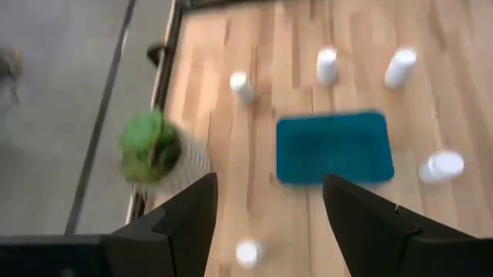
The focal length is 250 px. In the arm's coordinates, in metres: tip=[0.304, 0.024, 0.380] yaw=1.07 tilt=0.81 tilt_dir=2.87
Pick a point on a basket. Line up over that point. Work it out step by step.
Basket: at (335, 148)
Spot straight below the gripper: (304, 238)
Gap right in the image ≈ 0.075 m
Gap up in the image ≈ 0.164 m
Image right, in the arm's axes = (cos(yaw), sin(yaw)) = (cos(1.07), sin(1.07)) = (0.480, 0.877)
Image up, in the arm's axes = (-sin(yaw), cos(yaw)) = (-0.877, 0.480)
Move = gap right · image right + gap up · image up = 0.075 · (0.480, 0.877) + 0.164 · (-0.877, 0.480) = (-0.108, 0.144) m
Target = tip + move = (0.304, 0.024) + (-0.108, 0.144) = (0.196, 0.168) m
Length of the move = √((-0.108)² + 0.144²) = 0.180 m
Lined up to begin with (within 0.02 m)? 0.180 ≥ 0.02, so no
